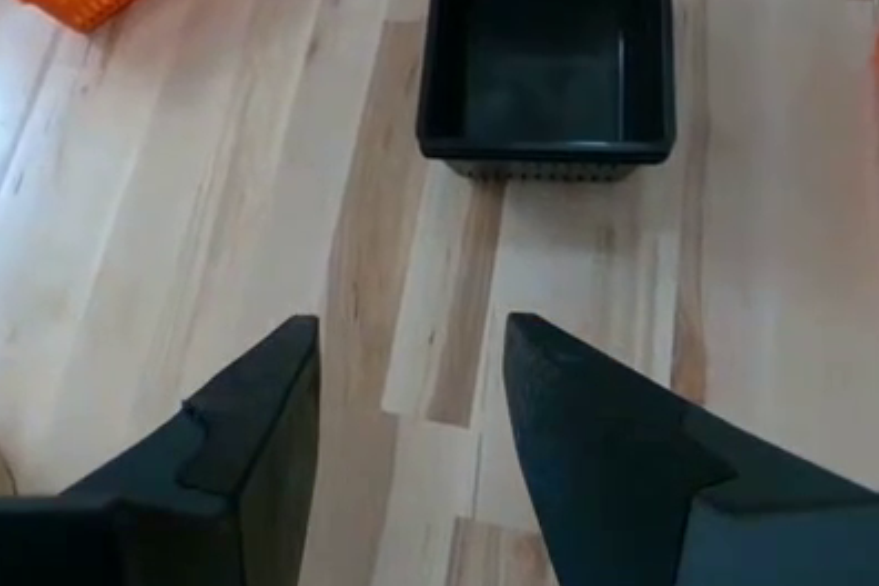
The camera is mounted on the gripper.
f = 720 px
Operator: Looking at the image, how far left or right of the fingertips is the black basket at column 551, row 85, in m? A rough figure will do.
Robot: Right: 0.10 m.
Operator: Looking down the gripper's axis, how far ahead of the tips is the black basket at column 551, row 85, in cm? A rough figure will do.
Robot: 31 cm.
